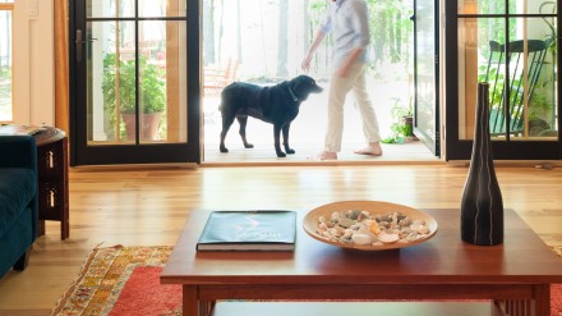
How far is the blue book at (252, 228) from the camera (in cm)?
200.8
